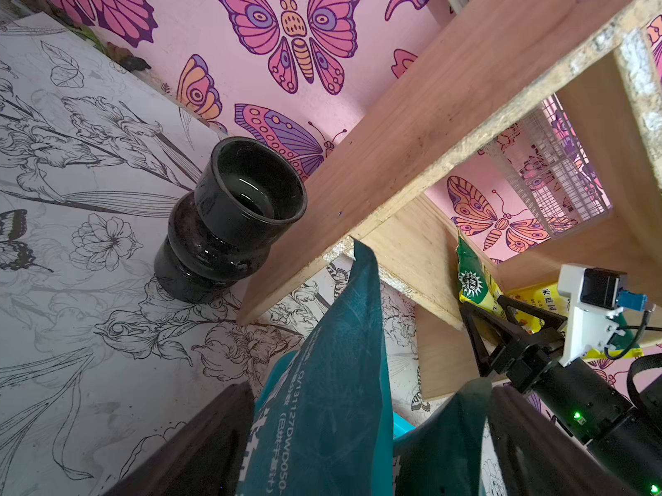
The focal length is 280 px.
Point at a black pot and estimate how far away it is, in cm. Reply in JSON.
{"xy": [195, 262], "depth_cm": 26.7}
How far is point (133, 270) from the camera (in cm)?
30.4
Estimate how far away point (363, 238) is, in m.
0.239
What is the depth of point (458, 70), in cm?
23.0
